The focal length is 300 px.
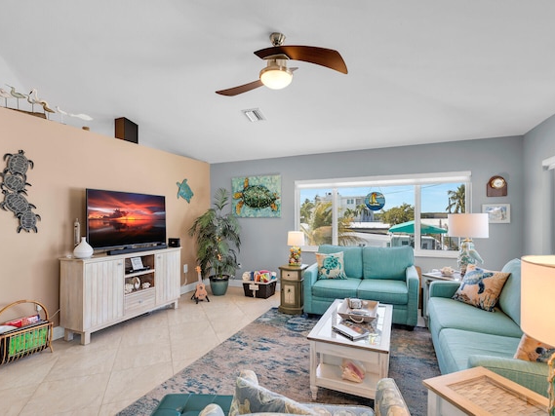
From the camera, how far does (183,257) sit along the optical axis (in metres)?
5.18

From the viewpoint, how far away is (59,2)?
254 cm

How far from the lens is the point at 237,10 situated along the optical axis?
235 cm

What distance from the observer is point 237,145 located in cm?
498

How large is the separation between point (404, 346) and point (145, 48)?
3.86 m

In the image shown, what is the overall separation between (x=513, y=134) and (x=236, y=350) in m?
4.37

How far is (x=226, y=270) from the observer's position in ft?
17.0

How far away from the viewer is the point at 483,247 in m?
4.24

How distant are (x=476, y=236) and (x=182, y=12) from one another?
358 centimetres

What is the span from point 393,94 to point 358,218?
2.24 metres

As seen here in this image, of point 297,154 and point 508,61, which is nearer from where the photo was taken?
point 508,61

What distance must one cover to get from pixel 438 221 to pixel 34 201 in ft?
16.8

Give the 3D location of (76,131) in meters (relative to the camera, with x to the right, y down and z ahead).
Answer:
(-2.35, -0.90, 3.49)

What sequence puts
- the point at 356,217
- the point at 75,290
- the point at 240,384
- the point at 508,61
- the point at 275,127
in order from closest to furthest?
the point at 240,384 < the point at 508,61 < the point at 75,290 < the point at 275,127 < the point at 356,217

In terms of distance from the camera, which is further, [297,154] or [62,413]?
[297,154]

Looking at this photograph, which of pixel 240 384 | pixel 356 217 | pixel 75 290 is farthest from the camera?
pixel 356 217

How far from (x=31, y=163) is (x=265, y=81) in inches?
102

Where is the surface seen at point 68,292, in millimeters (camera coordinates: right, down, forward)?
(-2232, 906, 3180)

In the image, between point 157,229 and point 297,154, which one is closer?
point 157,229

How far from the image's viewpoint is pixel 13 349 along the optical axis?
104 inches

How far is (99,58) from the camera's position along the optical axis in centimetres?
309

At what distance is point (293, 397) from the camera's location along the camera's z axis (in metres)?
2.22

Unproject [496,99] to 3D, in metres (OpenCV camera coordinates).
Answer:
(2.26, -1.12, 3.20)
